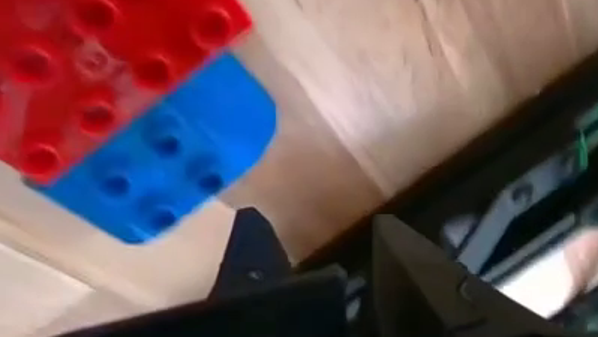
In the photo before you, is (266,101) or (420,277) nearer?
(420,277)

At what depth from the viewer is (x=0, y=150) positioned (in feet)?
0.36

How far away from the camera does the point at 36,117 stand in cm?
10.8

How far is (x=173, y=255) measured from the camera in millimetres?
172

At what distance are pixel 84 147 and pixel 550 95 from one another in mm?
157

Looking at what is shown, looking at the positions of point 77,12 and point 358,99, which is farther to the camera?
point 358,99

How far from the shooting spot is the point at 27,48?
0.324 ft

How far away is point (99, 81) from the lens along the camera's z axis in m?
0.11

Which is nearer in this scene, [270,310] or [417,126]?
[270,310]

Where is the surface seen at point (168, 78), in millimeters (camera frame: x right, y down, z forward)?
(-29, -20, 109)

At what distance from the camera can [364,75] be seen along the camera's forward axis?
0.494 ft

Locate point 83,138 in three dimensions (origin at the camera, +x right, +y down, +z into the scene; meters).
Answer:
(-0.048, -0.007, 0.113)

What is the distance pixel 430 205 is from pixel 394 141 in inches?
1.15

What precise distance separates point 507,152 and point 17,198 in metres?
0.16

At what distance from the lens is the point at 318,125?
0.16 m

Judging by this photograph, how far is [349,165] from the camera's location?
0.561ft

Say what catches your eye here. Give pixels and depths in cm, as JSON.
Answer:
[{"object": "blue brick", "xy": [167, 156], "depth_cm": 12.7}, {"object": "red brick", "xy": [11, 15], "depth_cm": 9.4}]

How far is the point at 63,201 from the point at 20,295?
0.06m
